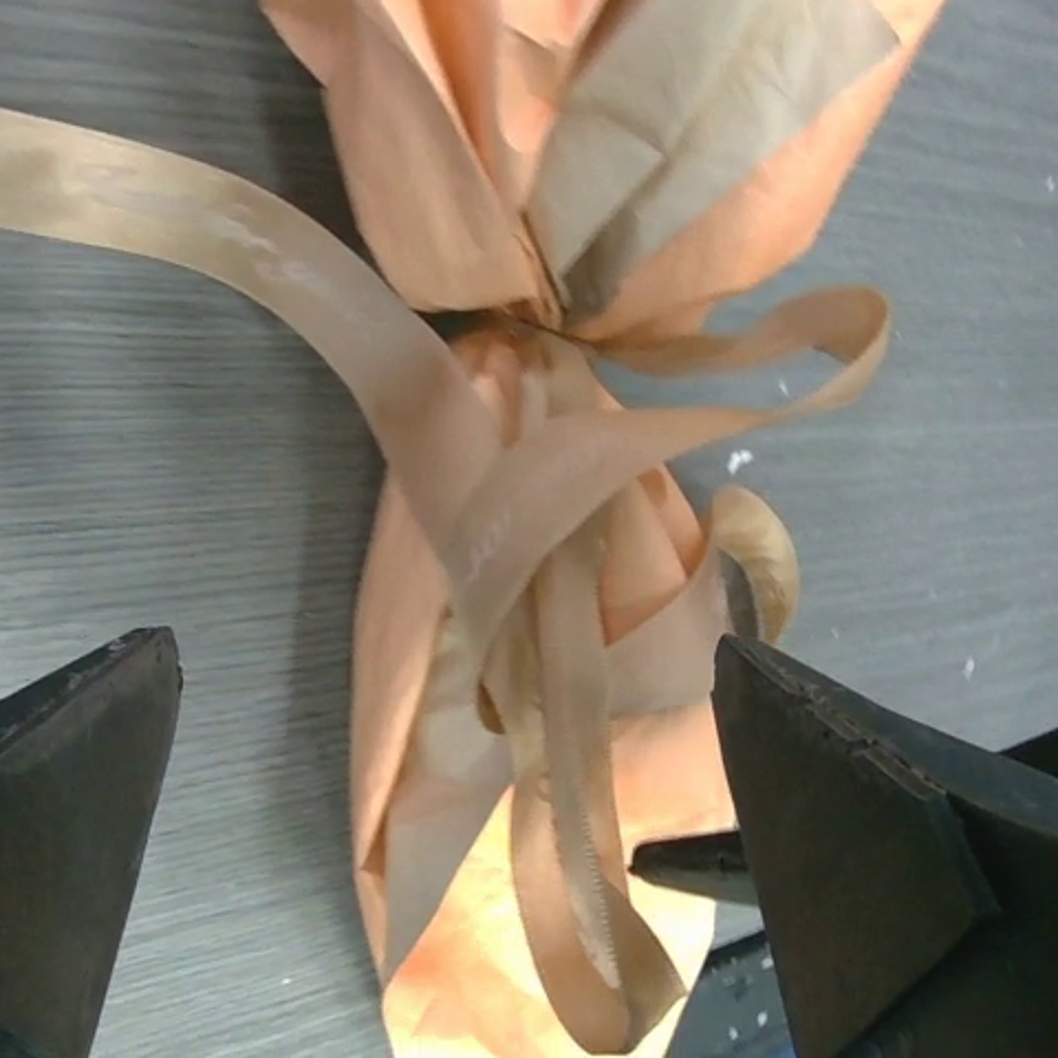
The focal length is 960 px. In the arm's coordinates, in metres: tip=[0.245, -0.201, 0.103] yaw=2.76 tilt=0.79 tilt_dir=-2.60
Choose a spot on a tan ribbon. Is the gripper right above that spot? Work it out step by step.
Tan ribbon: at (514, 505)
Where the gripper would land: (244, 525)
Gap right in the image: about 0.031 m
Gap up in the image: about 0.015 m
Image right, in the arm's axes = (cos(yaw), sin(yaw)) = (cos(2.76), sin(2.76)) = (-0.928, 0.372)
Image up, in the arm's axes = (-sin(yaw), cos(yaw)) = (-0.372, -0.928)
Move = gap right * image right + gap up * image up = 0.031 * (-0.928, 0.372) + 0.015 * (-0.372, -0.928) = (-0.034, -0.002) m
New position = tip + move = (0.245, -0.201) + (-0.034, -0.002) = (0.211, -0.203) m
Distance to move = sqrt((-0.034)^2 + (-0.002)^2) = 0.034 m
Lined up (within 0.02 m)? 0.034 >= 0.02, so no
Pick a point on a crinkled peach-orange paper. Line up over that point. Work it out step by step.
Crinkled peach-orange paper: at (598, 148)
Where the gripper would land: (244, 525)
Gap right in the image: about 0.043 m
Gap up in the image: about 0.078 m
Image right, in the arm's axes = (cos(yaw), sin(yaw)) = (cos(2.76), sin(2.76)) = (-0.928, 0.372)
Image up, in the arm's axes = (-sin(yaw), cos(yaw)) = (-0.372, -0.928)
Move = gap right * image right + gap up * image up = 0.043 * (-0.928, 0.372) + 0.078 * (-0.372, -0.928) = (-0.069, -0.056) m
New position = tip + move = (0.245, -0.201) + (-0.069, -0.056) = (0.176, -0.257) m
Distance to move = sqrt((-0.069)^2 + (-0.056)^2) = 0.089 m
Already lined up (within 0.02 m)? 0.089 >= 0.02, so no
